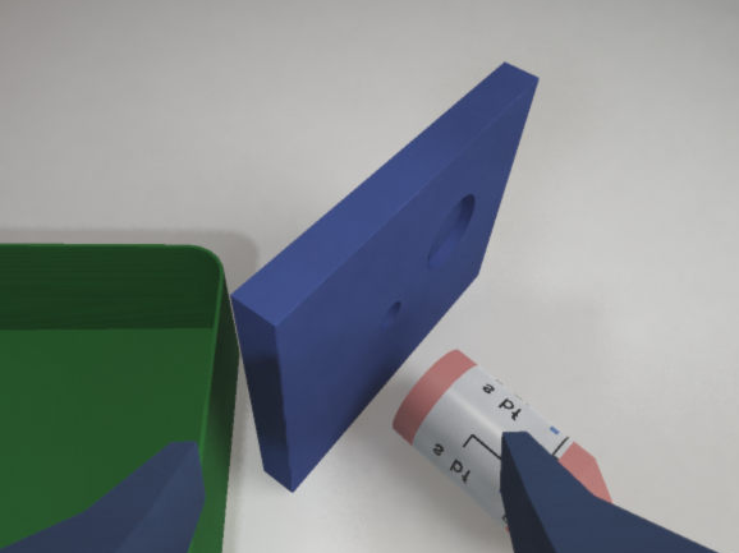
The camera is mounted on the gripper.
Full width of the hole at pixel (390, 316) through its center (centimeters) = 1.8
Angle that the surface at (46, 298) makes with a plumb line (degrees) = 0
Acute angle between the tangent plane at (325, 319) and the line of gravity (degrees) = 0
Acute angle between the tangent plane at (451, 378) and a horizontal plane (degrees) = 1
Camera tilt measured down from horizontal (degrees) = 51
